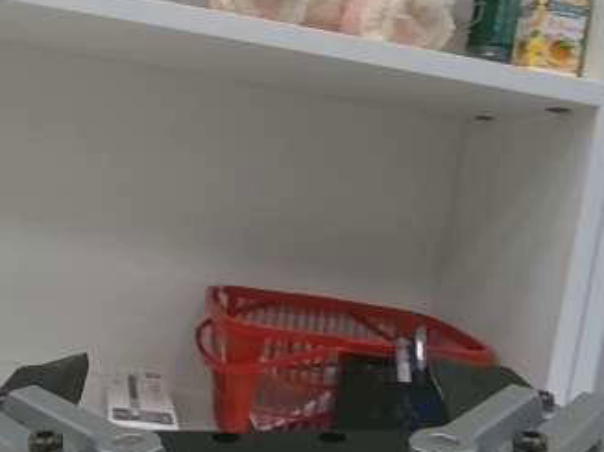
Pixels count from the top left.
Prompt: Less than 30 cm from the camera: is that where the spot at pixel (102,144) is?
Response: no

Prompt: Camera-to-spot at pixel (307,294) range in centimeters?
Response: around 77.9 cm

Prompt: In the actual world, the spot at pixel (54,286) is how far from the spot at pixel (434,128) in centimeters?
Response: around 43.3 cm

